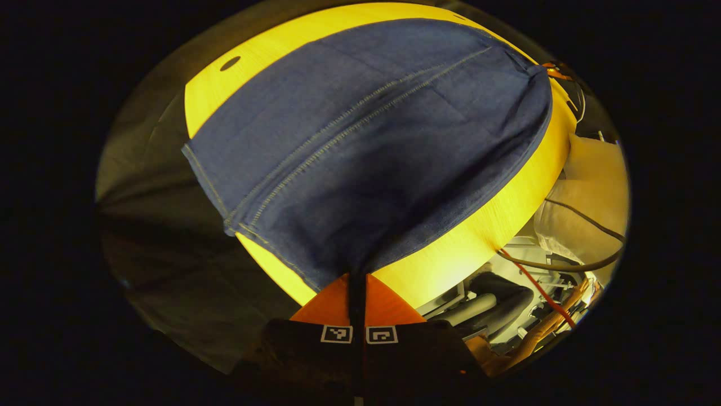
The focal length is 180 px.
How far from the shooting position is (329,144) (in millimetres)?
171

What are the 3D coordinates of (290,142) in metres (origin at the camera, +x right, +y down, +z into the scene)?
(-0.073, -0.077, 0.169)

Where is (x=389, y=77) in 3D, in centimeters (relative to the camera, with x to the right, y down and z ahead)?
(3.4, -17.1, 15.7)

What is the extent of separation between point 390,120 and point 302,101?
0.337ft

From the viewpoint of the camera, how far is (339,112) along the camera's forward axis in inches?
6.50

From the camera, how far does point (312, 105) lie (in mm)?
165

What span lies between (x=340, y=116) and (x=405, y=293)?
0.793 ft

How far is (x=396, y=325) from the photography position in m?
0.069

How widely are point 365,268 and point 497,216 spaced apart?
0.176m

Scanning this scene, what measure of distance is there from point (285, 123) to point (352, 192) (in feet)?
0.378

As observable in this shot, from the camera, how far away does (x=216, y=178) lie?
17.4 centimetres

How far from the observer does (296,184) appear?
0.575 ft

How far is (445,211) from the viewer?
16.7cm

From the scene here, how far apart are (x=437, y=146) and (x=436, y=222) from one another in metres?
0.090

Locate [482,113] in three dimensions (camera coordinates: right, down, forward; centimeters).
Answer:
(15.5, -13.4, 16.0)

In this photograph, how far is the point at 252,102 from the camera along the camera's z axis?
0.531 feet

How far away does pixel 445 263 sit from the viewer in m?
0.188

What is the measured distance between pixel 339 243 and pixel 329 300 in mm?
83
